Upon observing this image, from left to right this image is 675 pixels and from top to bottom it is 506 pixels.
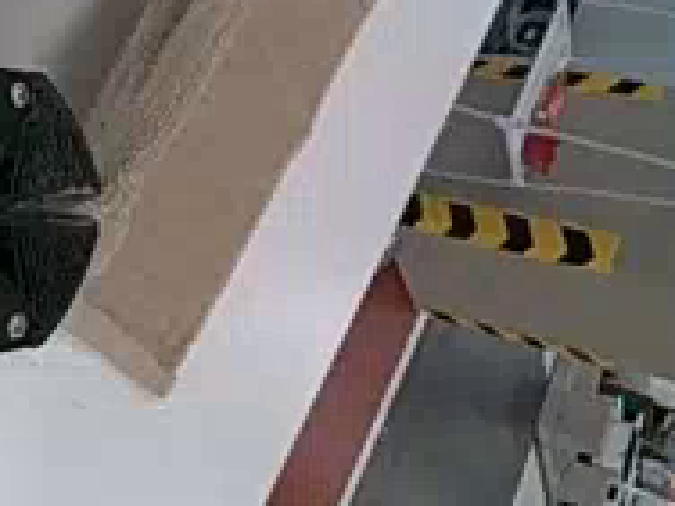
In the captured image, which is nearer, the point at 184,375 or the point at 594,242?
the point at 184,375

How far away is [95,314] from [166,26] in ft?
0.481

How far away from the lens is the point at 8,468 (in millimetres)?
394

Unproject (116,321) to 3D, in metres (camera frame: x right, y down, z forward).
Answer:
(-0.110, 0.034, 0.394)

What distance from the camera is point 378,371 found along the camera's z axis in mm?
3144

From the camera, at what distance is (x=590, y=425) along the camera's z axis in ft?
23.048

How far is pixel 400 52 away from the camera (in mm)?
646

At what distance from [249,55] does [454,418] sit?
4.009 metres

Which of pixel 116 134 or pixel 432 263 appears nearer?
pixel 116 134

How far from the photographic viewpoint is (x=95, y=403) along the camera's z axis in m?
0.438

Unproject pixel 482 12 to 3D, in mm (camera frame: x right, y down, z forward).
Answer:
(152, -252, 799)

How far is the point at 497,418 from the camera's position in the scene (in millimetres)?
5158

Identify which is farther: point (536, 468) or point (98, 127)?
point (536, 468)

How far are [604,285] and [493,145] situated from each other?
572mm

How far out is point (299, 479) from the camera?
9.000 feet

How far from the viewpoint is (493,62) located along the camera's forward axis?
9.060 ft

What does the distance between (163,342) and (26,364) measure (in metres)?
0.070

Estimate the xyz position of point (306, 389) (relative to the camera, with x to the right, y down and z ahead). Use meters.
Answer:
(-0.025, 0.111, 0.649)

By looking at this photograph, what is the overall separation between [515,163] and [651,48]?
724 mm

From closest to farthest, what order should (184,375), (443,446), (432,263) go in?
(184,375), (432,263), (443,446)

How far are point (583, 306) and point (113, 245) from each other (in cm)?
240.4

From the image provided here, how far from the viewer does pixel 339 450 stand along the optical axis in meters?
2.966

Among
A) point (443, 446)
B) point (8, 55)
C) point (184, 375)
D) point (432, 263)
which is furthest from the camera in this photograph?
point (443, 446)
